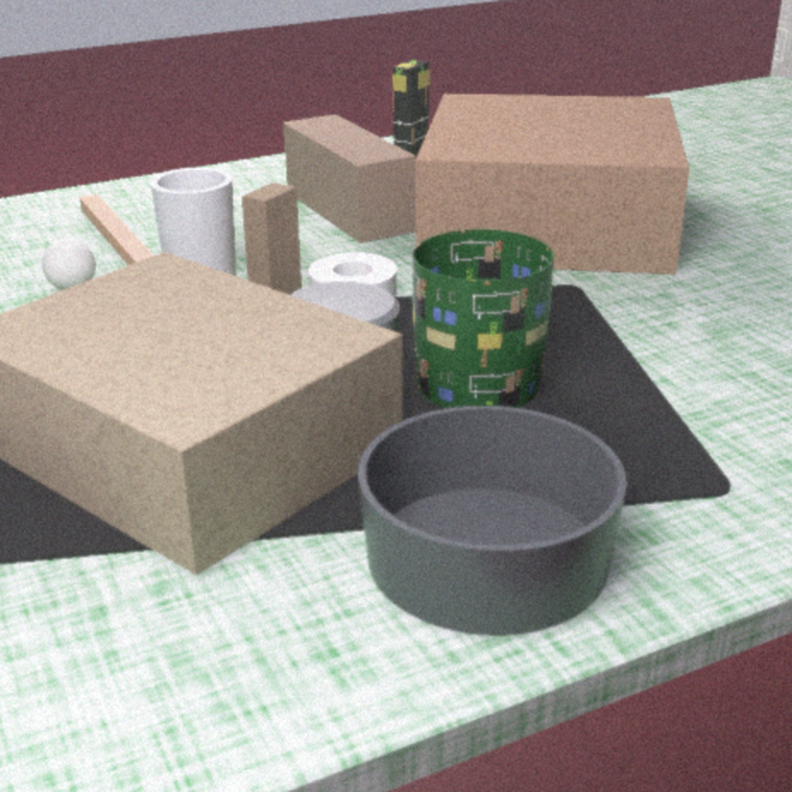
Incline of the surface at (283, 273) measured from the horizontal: 90 degrees
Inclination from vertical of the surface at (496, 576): 4 degrees
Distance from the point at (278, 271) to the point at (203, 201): 81 mm
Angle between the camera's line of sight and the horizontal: 29 degrees
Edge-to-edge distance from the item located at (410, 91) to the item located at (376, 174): 85 mm
